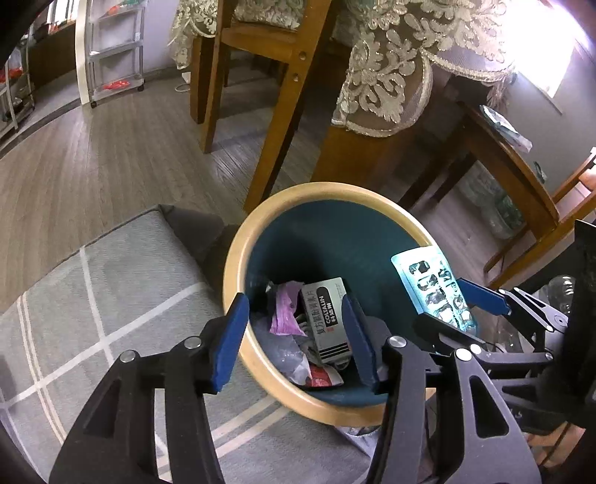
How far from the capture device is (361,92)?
0.784ft

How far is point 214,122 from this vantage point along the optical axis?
57.2 centimetres

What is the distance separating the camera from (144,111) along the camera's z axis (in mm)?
729

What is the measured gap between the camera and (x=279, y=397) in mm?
132

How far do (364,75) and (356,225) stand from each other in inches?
7.93

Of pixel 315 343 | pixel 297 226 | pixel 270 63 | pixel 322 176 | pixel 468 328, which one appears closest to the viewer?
pixel 468 328

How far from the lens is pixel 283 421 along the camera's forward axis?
0.479 feet

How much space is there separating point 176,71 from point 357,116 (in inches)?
57.75

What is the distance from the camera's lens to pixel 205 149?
632 mm

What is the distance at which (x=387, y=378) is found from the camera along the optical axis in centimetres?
6.3

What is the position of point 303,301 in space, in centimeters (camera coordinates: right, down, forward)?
(1.2, 9.0, 35.5)

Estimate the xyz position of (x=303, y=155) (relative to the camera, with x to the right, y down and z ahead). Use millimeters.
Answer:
(26, -310, 757)

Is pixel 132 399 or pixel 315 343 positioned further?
pixel 315 343

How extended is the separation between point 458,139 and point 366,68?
14.36 inches

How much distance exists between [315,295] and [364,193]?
177 mm

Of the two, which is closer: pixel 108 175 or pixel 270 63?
pixel 108 175

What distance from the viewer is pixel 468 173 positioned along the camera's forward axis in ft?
2.95

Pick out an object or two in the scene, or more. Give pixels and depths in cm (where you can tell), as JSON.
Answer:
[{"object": "medicine box", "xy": [328, 320], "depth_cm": 33.9}, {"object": "grey rug", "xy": [93, 298]}, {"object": "lace tablecloth", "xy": [387, 67]}]
